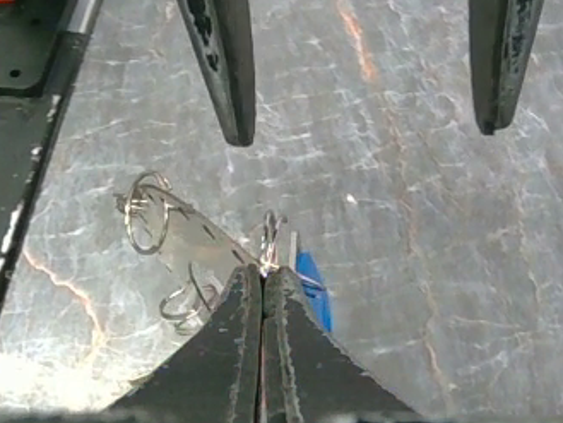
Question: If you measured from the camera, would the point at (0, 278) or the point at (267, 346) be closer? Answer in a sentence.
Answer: Of the point at (0, 278) and the point at (267, 346), the camera is closer to the point at (267, 346).

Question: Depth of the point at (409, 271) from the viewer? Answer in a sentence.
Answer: In this image, the depth of the point at (409, 271) is roughly 358 mm.

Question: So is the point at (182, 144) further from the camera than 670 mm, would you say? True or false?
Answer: false

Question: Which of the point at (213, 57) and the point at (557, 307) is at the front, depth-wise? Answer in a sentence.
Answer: From the camera's viewpoint, the closer of the point at (213, 57) and the point at (557, 307) is the point at (213, 57).

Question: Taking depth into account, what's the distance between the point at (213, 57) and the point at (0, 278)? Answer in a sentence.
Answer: Measured point to point, the point at (213, 57) and the point at (0, 278) are 267 mm apart.

